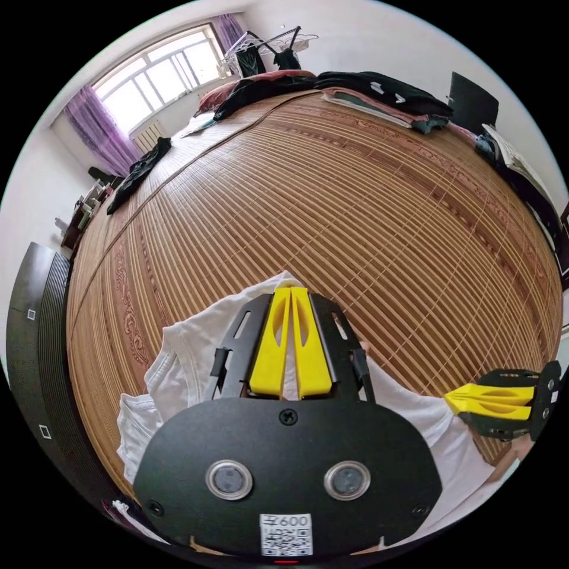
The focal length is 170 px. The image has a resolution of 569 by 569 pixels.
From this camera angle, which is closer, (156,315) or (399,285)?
(399,285)

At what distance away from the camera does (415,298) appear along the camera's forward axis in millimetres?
174

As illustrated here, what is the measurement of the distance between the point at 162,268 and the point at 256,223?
21.8cm

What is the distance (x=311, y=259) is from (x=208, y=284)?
6.21 inches

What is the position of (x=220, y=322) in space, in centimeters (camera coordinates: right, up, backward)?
(-9.3, -4.5, -22.0)

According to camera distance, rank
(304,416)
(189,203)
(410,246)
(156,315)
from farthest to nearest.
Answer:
(189,203), (156,315), (410,246), (304,416)

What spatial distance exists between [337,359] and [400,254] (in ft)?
0.64

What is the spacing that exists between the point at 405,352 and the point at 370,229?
16.9 cm

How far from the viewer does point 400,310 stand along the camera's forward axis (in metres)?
0.18

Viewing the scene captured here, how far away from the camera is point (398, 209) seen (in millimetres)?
210

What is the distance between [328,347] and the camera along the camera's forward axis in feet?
0.26

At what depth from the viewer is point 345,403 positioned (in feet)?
0.16

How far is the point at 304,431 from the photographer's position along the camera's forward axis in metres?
0.04

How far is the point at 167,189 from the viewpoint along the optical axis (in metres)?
0.39

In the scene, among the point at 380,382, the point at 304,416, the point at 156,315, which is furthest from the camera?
the point at 156,315

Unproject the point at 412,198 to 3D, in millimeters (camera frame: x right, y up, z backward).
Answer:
(209, 153, -209)

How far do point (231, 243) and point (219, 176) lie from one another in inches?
8.46

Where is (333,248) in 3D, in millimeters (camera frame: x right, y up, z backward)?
(61, 56, -217)

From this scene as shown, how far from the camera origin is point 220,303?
0.719 feet

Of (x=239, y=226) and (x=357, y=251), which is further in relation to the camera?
(x=239, y=226)

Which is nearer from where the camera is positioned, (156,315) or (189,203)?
(156,315)

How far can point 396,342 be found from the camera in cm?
16.7

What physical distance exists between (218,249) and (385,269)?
0.825 feet
